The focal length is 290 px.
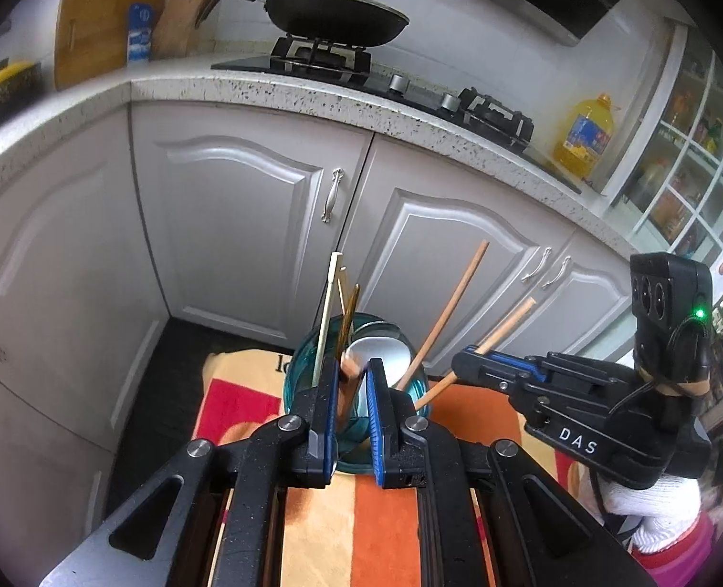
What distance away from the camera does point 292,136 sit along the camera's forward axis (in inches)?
15.74

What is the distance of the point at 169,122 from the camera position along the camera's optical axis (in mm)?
361

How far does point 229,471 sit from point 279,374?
28.4cm

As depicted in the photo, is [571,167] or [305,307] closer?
[305,307]

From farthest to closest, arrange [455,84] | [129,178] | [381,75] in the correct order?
[455,84], [381,75], [129,178]

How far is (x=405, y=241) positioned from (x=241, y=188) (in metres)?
0.32

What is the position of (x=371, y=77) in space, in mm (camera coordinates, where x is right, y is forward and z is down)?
(26, 527, -480)

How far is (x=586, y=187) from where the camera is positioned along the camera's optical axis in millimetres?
675

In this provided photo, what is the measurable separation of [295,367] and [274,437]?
0.14 meters

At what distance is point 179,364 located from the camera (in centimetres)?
73.0

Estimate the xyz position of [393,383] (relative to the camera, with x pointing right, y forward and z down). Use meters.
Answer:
(0.029, 0.251, 0.079)

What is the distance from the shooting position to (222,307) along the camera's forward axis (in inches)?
28.98

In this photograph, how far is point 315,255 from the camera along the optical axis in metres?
0.58

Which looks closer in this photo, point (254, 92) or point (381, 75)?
point (254, 92)

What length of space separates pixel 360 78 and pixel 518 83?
0.64 metres

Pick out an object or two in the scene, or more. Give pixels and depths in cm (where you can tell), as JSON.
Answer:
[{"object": "teal glass jar", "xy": [303, 367]}, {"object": "orange striped cloth", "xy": [383, 525], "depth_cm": 24.7}, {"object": "flat brown wooden utensil", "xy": [350, 392]}, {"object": "oil bottle", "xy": [583, 134]}, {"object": "wok", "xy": [335, 15]}, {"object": "speckled countertop", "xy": [278, 97], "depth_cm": 33.4}]

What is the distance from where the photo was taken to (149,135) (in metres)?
0.37

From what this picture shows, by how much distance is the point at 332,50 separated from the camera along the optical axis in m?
0.53
